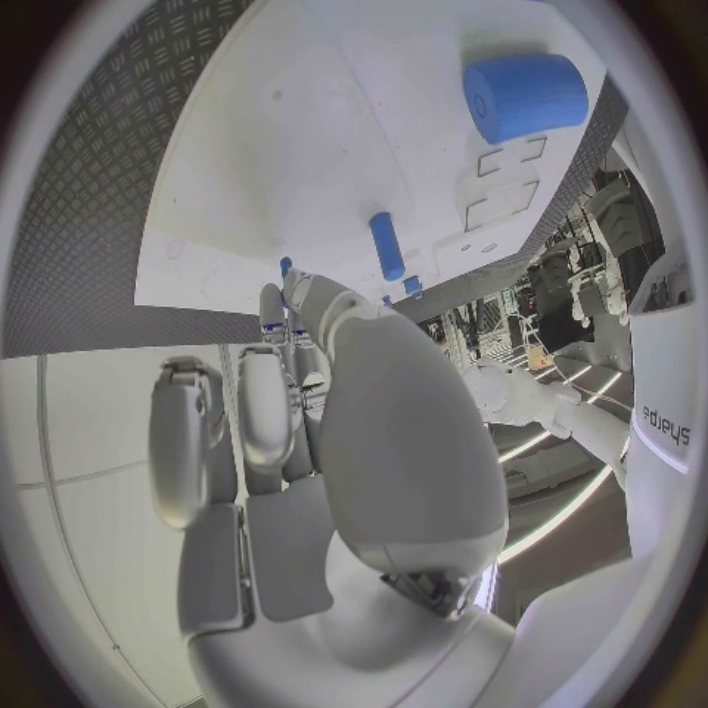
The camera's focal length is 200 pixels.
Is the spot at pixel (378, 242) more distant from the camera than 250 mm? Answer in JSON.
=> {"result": false}
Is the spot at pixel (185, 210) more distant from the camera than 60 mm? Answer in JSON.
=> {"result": true}
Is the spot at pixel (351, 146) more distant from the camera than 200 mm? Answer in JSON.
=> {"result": false}
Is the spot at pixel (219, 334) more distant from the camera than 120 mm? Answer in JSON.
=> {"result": true}
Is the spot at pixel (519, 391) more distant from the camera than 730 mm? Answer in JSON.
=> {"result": false}
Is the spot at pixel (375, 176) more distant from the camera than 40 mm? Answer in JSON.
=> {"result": true}
